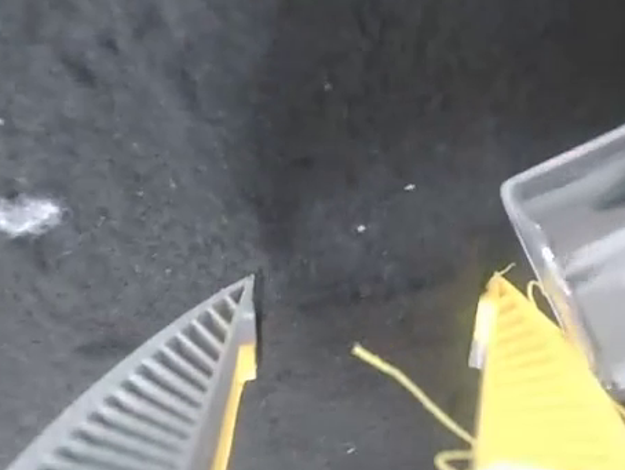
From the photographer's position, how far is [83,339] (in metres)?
0.158

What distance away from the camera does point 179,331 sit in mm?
114

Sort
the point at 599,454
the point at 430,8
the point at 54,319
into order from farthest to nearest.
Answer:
the point at 54,319
the point at 430,8
the point at 599,454

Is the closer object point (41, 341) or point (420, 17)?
point (420, 17)

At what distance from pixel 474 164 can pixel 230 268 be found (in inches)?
2.34

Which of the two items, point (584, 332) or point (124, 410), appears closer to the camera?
point (124, 410)

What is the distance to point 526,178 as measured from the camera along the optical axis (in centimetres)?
13.2

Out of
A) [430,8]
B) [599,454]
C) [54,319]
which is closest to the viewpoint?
[599,454]

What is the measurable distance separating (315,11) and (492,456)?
7.9cm

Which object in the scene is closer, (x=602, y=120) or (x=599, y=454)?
(x=599, y=454)

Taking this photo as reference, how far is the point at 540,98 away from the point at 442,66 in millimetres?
21

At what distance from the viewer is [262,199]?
5.31 inches

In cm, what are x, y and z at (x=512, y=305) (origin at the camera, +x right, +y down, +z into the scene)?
(3.9, 1.4, 12.2)

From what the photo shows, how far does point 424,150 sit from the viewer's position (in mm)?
128

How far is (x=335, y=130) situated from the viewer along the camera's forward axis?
4.94 inches

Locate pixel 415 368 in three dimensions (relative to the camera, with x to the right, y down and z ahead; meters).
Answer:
(0.027, 0.035, 0.165)

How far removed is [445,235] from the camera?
0.140m

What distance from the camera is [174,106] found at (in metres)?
0.123

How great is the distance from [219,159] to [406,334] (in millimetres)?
66

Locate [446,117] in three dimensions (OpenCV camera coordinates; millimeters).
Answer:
(27, -23, 124)

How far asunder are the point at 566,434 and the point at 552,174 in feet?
0.201

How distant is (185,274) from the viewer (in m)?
0.147
